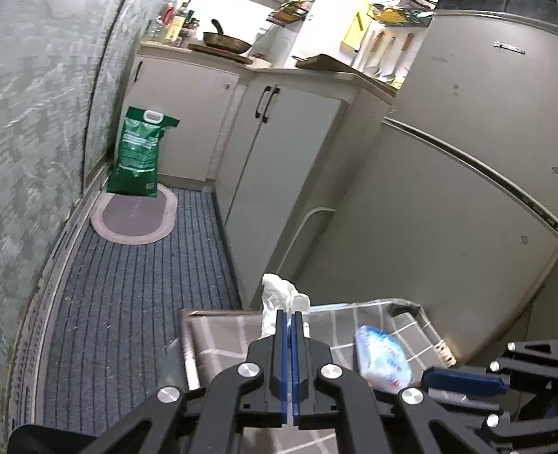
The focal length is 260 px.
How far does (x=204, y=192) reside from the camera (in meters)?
1.424

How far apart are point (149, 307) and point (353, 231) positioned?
0.596 metres

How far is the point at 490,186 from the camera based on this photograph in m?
0.260

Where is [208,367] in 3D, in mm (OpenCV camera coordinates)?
(-49, 94, 155)

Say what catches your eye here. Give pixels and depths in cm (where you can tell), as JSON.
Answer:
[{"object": "fridge", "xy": [483, 182], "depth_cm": 27.0}, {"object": "green bag", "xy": [137, 157], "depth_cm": 106.7}, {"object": "crumpled white tissue", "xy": [277, 288]}]

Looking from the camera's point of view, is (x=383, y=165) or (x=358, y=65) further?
(x=358, y=65)

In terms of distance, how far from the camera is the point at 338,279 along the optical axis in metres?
0.517

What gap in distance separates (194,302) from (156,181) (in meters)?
0.714

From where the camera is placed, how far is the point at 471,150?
290 millimetres

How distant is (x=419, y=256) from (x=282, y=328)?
1.078 ft

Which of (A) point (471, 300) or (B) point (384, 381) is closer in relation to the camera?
(B) point (384, 381)

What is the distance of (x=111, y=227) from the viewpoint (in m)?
0.885

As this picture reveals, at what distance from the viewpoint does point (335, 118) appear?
49.7cm

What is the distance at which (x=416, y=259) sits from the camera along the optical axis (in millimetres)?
357

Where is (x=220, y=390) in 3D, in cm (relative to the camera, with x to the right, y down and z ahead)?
(-1.8, 4.7, 6.5)

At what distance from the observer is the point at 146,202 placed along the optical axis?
1123mm

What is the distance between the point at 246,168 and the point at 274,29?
1174 millimetres

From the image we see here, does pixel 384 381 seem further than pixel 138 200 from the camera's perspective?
No
